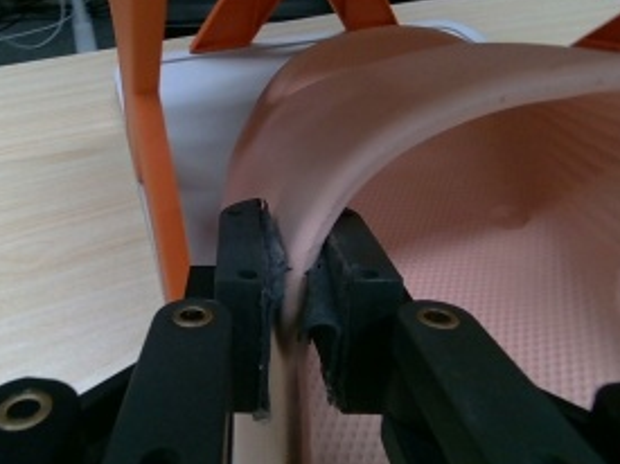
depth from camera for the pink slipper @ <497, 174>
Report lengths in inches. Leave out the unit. 8
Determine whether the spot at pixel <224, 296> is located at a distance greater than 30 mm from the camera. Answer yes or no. Yes
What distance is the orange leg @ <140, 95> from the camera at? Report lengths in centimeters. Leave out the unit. 12
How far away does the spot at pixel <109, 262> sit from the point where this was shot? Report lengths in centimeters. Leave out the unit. 19
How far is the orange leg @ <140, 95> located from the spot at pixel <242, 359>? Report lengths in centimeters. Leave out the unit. 8
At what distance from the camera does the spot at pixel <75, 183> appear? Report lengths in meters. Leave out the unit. 0.22
